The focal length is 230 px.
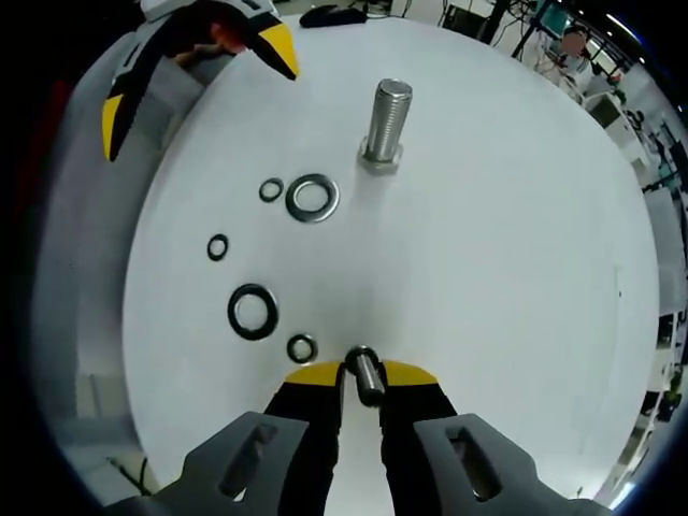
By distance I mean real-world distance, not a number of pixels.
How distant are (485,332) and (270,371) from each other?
0.474ft

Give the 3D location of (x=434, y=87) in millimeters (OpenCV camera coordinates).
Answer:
(88, -185, 176)

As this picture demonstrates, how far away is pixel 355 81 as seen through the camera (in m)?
0.172

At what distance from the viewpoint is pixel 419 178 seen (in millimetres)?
151

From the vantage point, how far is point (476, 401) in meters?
0.123

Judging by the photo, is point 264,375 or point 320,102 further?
point 320,102

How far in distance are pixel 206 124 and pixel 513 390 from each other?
361mm

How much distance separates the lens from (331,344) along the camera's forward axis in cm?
12.9

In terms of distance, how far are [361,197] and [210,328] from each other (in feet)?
0.446

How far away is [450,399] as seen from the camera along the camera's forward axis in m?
0.123

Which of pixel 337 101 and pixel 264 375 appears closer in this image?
pixel 264 375

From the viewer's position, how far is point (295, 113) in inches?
6.35

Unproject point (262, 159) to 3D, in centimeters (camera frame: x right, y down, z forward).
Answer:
(-6.8, -7.8, 15.1)

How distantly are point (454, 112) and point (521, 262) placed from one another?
0.152 metres

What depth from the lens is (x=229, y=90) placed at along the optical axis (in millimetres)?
170

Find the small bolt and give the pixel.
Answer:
[362, 362]

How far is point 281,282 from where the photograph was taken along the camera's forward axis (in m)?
0.135

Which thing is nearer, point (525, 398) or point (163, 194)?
point (525, 398)
